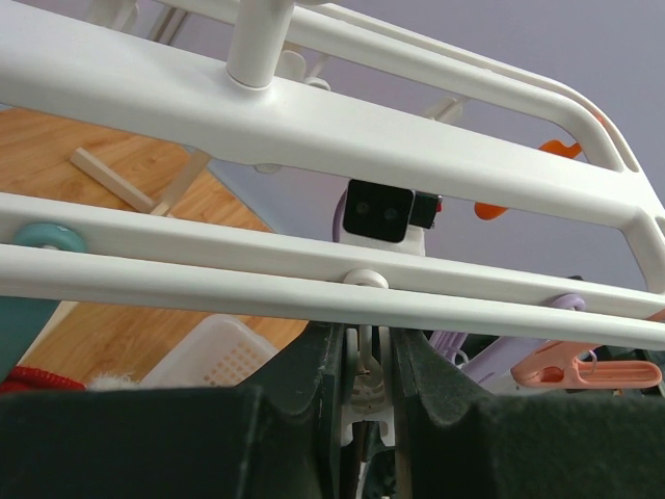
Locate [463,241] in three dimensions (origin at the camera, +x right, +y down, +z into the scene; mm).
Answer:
(255, -15, 849)

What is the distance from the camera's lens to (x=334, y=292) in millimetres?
103

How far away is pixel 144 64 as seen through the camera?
0.114 metres

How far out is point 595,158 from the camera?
0.196 meters

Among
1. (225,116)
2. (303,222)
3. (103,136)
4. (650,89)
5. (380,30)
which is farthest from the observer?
(303,222)

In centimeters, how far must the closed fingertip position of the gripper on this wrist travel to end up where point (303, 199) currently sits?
78.7

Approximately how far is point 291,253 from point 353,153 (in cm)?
4.0

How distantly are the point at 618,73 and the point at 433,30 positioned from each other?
0.947ft

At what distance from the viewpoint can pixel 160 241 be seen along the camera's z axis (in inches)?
3.93

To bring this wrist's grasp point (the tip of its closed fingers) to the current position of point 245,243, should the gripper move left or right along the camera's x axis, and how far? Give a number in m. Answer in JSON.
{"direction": "left", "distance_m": 0.032}

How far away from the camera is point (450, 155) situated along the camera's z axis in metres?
0.144

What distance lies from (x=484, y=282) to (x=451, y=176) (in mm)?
38

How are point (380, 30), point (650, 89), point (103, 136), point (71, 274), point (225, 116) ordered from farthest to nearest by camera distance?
point (103, 136), point (650, 89), point (380, 30), point (225, 116), point (71, 274)

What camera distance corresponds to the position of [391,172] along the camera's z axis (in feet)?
0.454

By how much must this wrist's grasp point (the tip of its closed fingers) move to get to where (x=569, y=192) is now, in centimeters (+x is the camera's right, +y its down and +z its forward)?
(7.4, -4.1, 0.8)

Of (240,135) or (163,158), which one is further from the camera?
(163,158)

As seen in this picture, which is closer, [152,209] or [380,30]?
[380,30]

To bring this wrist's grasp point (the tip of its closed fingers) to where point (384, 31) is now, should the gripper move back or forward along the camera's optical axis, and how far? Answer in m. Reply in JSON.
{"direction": "forward", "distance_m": 0.037}

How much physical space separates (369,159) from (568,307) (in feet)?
0.250

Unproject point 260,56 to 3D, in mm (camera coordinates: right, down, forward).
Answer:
(-18, -50, 117)

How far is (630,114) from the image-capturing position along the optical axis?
657 millimetres

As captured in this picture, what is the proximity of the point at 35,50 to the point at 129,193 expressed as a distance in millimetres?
623

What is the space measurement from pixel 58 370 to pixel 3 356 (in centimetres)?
46.2

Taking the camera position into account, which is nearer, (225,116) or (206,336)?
(225,116)

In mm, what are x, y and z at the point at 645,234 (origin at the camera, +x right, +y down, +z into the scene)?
(124, -6, 166)

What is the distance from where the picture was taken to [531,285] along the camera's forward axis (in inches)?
5.06

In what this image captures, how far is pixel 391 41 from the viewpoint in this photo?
0.181m
